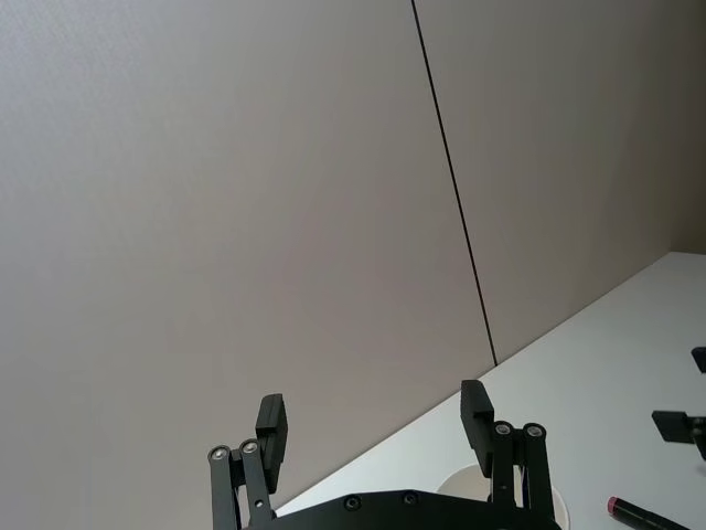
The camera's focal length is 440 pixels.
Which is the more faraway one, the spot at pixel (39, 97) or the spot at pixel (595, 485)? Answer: The spot at pixel (595, 485)
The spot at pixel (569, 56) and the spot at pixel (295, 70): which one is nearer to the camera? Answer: The spot at pixel (295, 70)
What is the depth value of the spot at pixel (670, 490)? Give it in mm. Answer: Approx. 371mm
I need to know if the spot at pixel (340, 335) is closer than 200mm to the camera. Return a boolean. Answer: False
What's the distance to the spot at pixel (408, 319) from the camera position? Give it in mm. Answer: Approx. 518mm
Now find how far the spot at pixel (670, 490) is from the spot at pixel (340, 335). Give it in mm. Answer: Approx. 328mm
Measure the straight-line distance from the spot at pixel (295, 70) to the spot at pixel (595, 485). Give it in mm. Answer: Approx. 480mm
